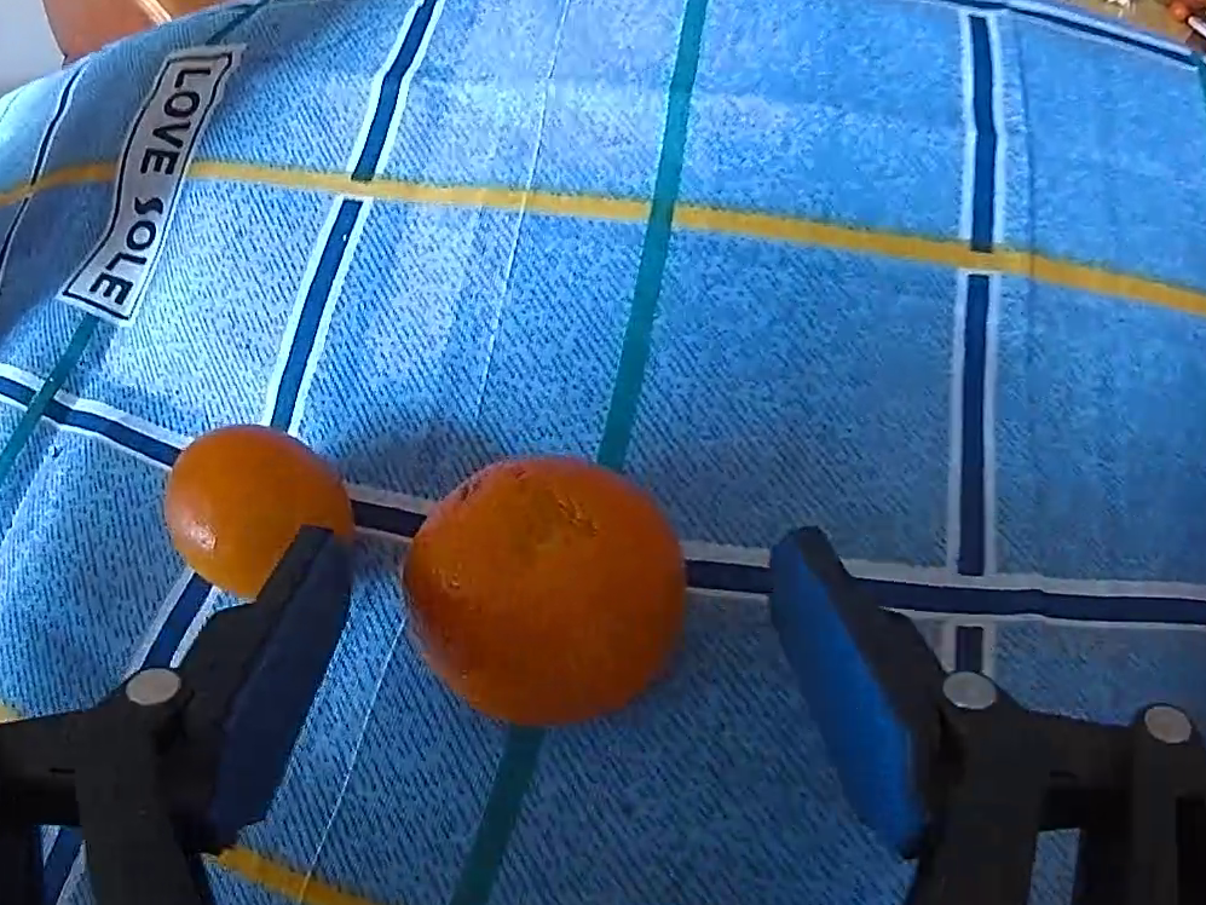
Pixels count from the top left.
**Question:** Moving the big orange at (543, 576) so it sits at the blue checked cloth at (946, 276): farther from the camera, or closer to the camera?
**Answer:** Farther.

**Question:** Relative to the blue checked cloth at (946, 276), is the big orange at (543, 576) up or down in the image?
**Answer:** Down.

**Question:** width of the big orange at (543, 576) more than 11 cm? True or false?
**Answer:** False.

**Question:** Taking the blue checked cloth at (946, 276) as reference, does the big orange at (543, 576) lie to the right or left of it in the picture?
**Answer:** Left.

